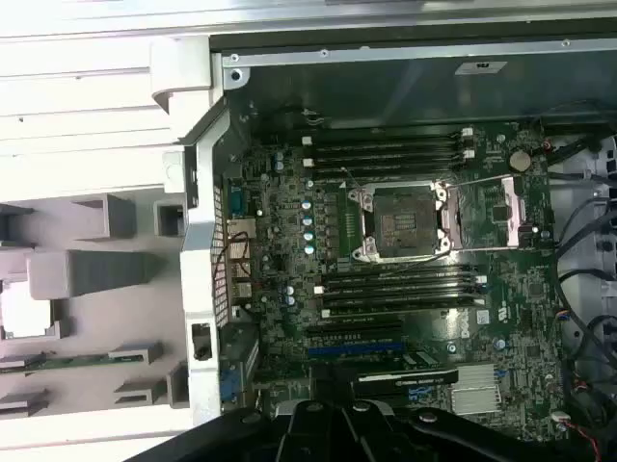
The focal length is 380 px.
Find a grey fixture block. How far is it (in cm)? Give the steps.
Location: (61, 273)
Opposite edges: (88, 250), (90, 292)
Size in the image = √((90 - 88)² + (292 - 250)²) = 42 px
Real size ≈ 2.7 cm
Depth = focal length × real size / size in the image = 380 × 2.7 / 42 = 24.4 cm
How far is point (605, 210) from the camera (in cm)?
37.6
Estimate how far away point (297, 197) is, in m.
0.361
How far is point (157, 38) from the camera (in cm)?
38.2
